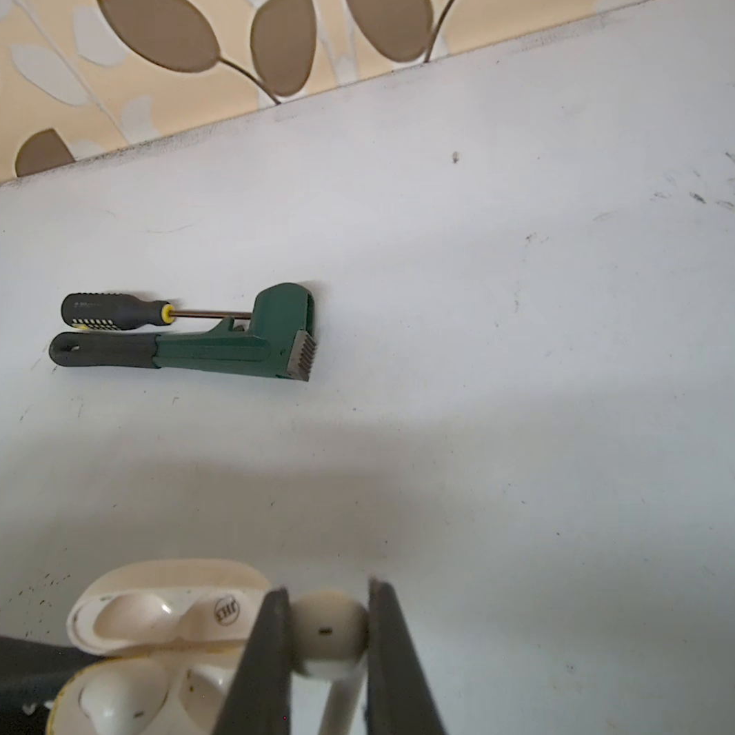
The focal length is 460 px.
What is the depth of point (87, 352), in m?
0.355
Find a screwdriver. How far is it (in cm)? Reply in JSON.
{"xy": [109, 312], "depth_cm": 35.6}
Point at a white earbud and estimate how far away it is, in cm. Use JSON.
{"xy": [123, 697], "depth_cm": 10.6}
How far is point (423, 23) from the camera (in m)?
0.432
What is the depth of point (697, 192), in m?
0.285
